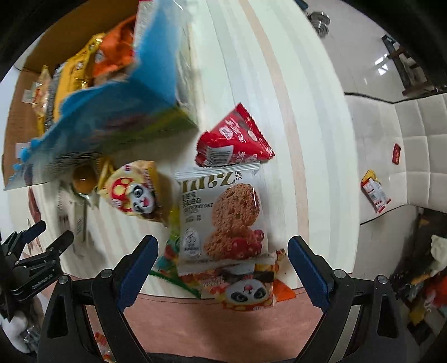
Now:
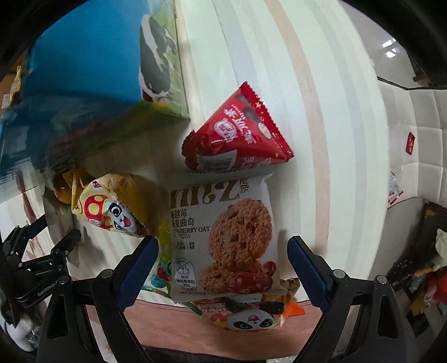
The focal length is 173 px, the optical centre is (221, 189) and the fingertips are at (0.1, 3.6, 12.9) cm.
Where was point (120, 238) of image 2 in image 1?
[129, 227]
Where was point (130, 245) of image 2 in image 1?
[140, 232]
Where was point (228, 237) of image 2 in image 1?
[226, 210]
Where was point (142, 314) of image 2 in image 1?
[142, 311]
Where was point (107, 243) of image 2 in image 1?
[117, 232]
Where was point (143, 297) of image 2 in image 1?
[145, 290]
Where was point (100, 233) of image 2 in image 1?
[110, 222]
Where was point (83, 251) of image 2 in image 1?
[87, 244]
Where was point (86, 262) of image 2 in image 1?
[90, 255]
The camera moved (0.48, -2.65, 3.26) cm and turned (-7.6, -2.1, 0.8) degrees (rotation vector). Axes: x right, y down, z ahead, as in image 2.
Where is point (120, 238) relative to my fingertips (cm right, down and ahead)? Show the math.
In image 1: (129, 227)
Lens distortion: noticeable, but triangulation still works here
Without the rotation = (129, 227) rotated by (7.6, 2.1, -0.8) degrees = (139, 204)
Parallax in y = 204 - 238 = -34 px
Pixels from centre = 204 - 189 = 15 px
Depth = (focal length × move down - pixels from centre × move ahead) / parallax = (173 × (-2.65) - 15 × 3.26) / (-34) = (-458.45 - 48.9) / (-34) = -507.35 / (-34) = 14.9 cm
Right of the camera ≈ -10.3 cm
Down from the camera ≈ 5.0 cm
From the fingertips = (right, down, depth) - fingertips = (-10.3, 5.0, 14.9) - (0.1, 3.6, 12.9) = (-10.4, 1.4, 2.0) cm
Between the fingers? no
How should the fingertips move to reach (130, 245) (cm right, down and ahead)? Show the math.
In image 1: (140, 232)
Lens distortion: noticeable, but triangulation still works here
Without the rotation = (140, 232) rotated by (7.6, 2.1, -0.8) degrees = (150, 209)
Parallax in y = 209 - 245 = -36 px
Pixels from centre = 209 - 189 = 20 px
Depth = (focal length × move down - pixels from centre × move ahead) / parallax = (173 × (-2.65) - 20 × 3.26) / (-36) = (-458.45 - 65.2) / (-36) = -523.65 / (-36) = 14.5 cm
Right of the camera ≈ -8.9 cm
Down from the camera ≈ 5.4 cm
From the fingertips = (right, down, depth) - fingertips = (-8.9, 5.4, 14.5) - (0.1, 3.6, 12.9) = (-9.0, 1.8, 1.6) cm
Between the fingers? no
